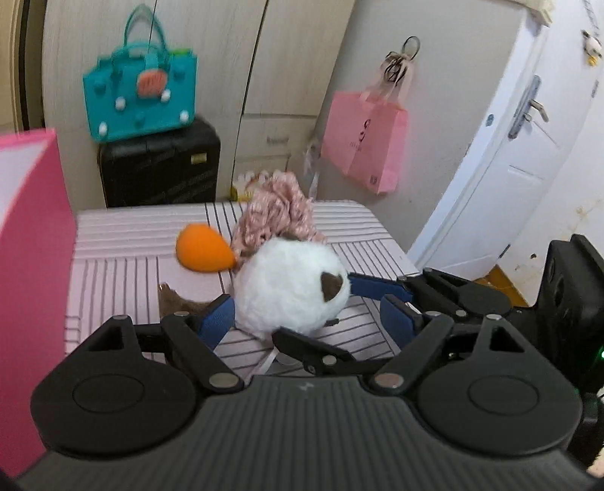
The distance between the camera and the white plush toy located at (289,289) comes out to 0.170 m.
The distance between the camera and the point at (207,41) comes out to 0.680 m.
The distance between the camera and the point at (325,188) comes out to 1.135 m.
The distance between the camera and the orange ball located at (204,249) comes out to 0.220 m.
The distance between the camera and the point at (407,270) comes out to 0.315 m.
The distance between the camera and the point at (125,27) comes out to 0.501 m.
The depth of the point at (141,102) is 0.564 m.
